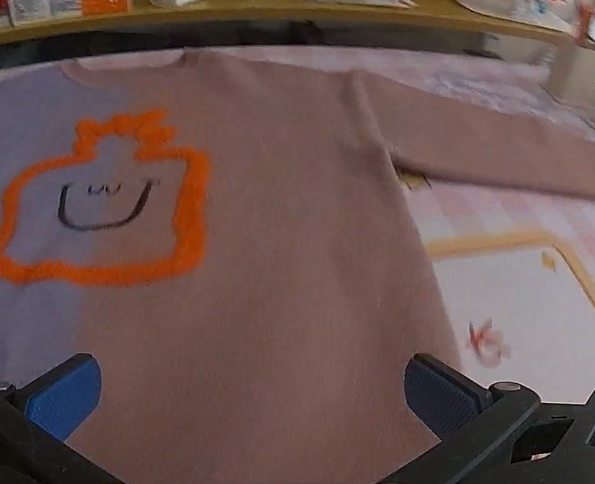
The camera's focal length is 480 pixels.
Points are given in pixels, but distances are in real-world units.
(1) Find the distance between the spot at pixel (82, 250) and the spot at pixel (165, 433).
Solution: ~121 mm
(2) Find the distance between the spot at pixel (109, 452) and the spot at pixel (124, 476).
Solution: ~12 mm
(3) Find the distance between the spot at pixel (388, 282) and the spot at pixel (580, 89).
Solution: ~392 mm
(4) How far is the spot at pixel (61, 174) from me, looking through this camera?
Solution: ~294 mm
(5) Taking 80 mm as the threshold, is the spot at pixel (124, 476) beyond it from the camera? True or false?
Solution: true
(6) Estimate depth: the spot at pixel (82, 250).
Solution: ~248 mm
(7) closer to camera: the spot at pixel (388, 282) or the spot at pixel (165, 433)?
Solution: the spot at pixel (165, 433)
(8) From this vantage point, how far off is the spot at pixel (109, 452)?
Solution: ~170 mm
